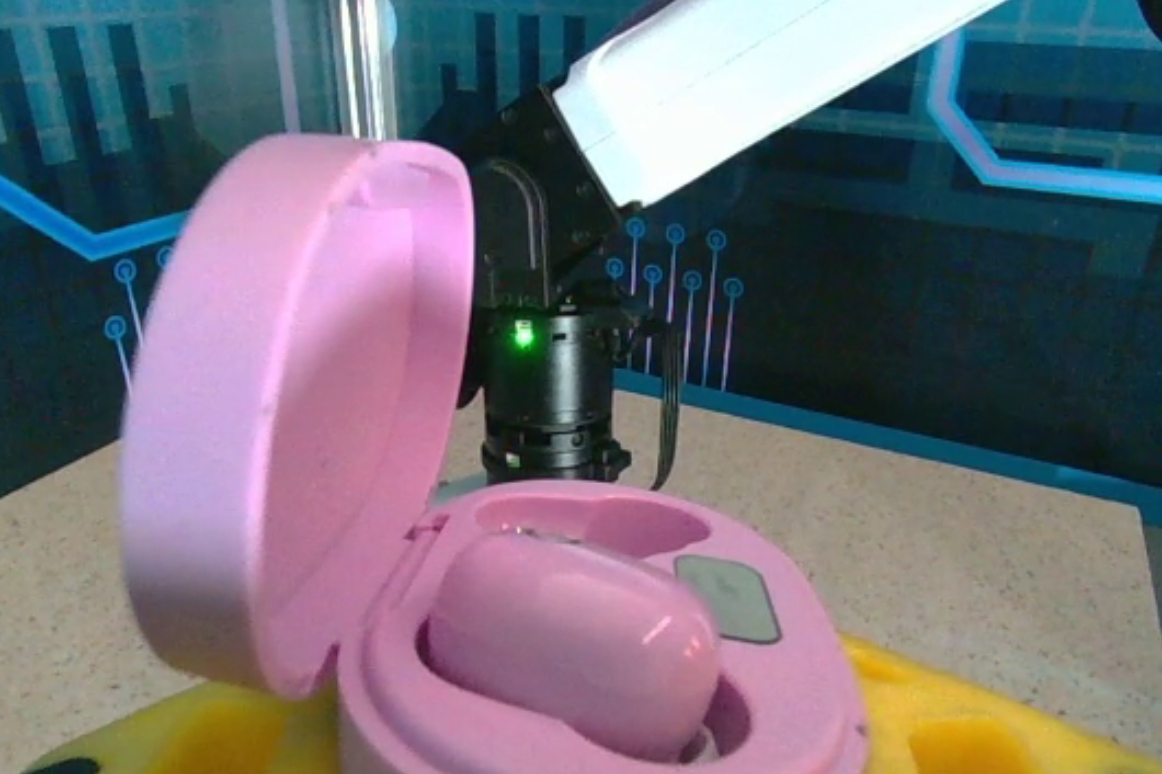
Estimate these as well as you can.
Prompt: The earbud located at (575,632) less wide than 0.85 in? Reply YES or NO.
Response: YES

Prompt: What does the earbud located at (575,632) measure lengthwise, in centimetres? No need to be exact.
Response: Around 2 cm long.

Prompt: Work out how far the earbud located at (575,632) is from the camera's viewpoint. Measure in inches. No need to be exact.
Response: The camera is 2 in from the earbud located at (575,632).

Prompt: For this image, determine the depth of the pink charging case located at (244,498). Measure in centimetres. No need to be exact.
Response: 4 cm.

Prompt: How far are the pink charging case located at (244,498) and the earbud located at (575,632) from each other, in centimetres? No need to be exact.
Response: Best guess: 2 cm.

